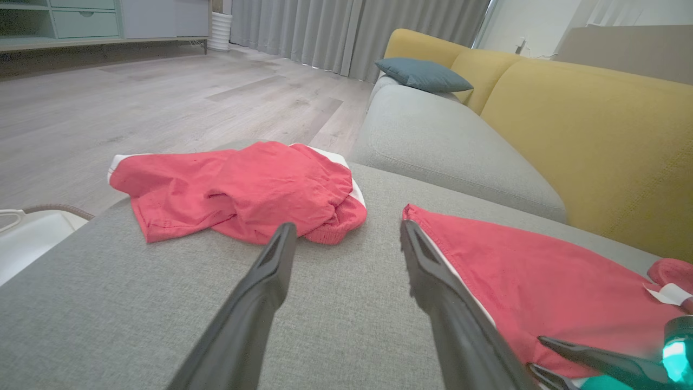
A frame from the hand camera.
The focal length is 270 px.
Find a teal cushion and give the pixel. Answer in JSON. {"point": [422, 75]}
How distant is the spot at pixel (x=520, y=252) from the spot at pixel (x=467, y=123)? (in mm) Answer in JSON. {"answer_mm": 867}
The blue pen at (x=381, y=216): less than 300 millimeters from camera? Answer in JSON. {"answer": null}
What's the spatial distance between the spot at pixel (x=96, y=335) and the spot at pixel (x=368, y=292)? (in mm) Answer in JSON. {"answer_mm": 198}
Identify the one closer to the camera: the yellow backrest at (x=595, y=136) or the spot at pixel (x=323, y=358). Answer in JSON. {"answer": "spot at pixel (x=323, y=358)"}
